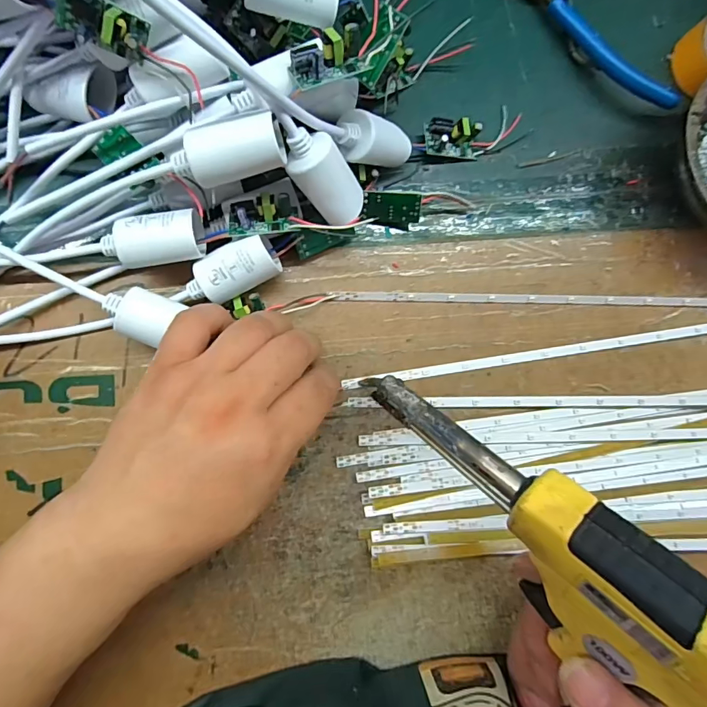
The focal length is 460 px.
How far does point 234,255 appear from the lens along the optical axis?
240 mm

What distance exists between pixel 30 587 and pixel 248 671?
0.14 metres

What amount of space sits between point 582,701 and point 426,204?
258mm

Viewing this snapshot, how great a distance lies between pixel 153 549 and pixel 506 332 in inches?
8.90

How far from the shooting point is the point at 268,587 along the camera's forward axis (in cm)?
26.9

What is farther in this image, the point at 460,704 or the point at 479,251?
the point at 479,251

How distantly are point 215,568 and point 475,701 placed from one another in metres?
0.15

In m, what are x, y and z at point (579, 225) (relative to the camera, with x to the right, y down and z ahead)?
(0.147, -0.084, 0.303)

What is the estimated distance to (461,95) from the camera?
11.74 inches

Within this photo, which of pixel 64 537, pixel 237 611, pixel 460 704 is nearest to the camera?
pixel 64 537

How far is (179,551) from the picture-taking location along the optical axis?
192 millimetres

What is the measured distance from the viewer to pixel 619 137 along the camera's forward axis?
0.31 metres

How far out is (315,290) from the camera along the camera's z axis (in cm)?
27.4

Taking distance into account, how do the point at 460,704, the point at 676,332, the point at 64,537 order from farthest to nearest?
the point at 676,332 → the point at 460,704 → the point at 64,537

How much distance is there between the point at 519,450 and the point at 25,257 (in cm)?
30.4

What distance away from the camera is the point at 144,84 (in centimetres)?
21.0

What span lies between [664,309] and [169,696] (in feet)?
1.24

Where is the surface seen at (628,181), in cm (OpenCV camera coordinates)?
(18.2, -11.5, 30.9)

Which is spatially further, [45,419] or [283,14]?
[45,419]

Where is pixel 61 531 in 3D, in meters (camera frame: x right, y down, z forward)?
(-0.122, 0.074, 0.187)

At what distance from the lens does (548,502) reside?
7.52 inches

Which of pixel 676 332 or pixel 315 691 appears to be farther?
pixel 676 332

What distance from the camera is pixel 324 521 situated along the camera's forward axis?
0.899 ft
